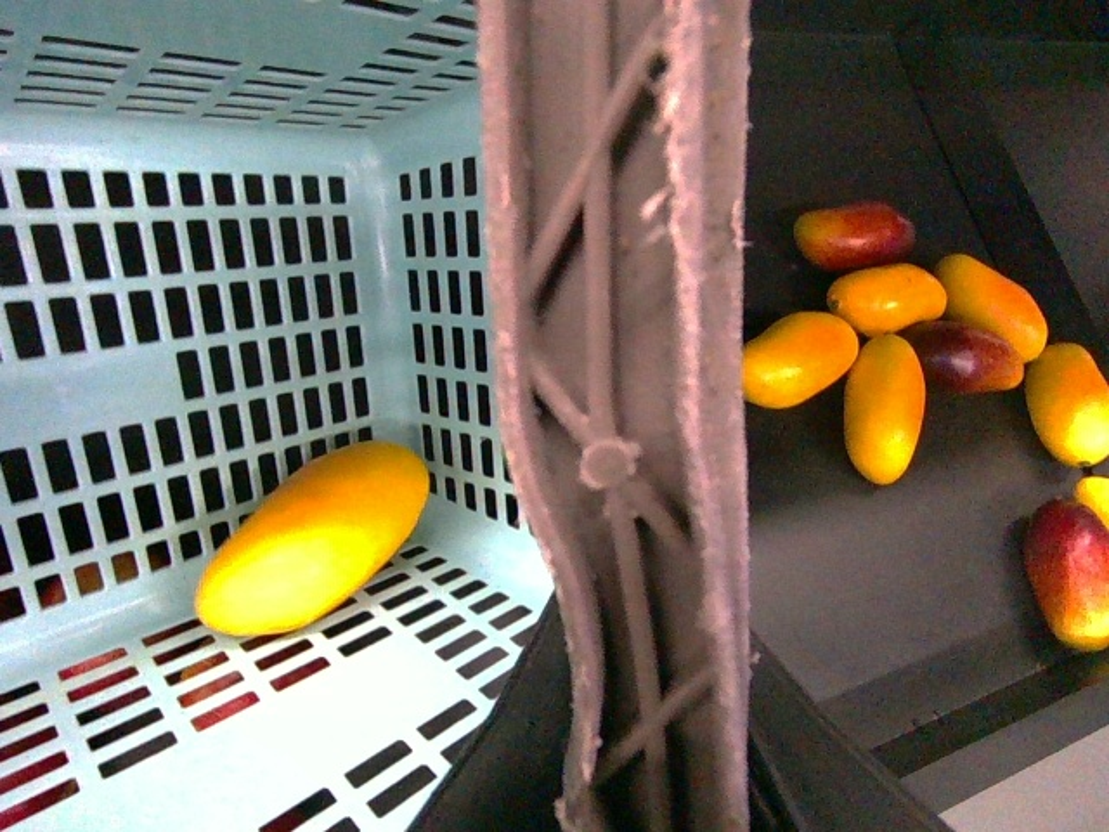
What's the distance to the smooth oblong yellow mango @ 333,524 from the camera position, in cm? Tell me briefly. The distance between the lens and the smooth oblong yellow mango @ 333,524 is 28.8cm.
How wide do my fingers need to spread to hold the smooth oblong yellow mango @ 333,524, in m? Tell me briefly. Side to side, the width of the smooth oblong yellow mango @ 333,524 is about 0.053m.
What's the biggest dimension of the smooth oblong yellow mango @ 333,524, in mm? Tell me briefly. The overall length of the smooth oblong yellow mango @ 333,524 works out to 108mm.
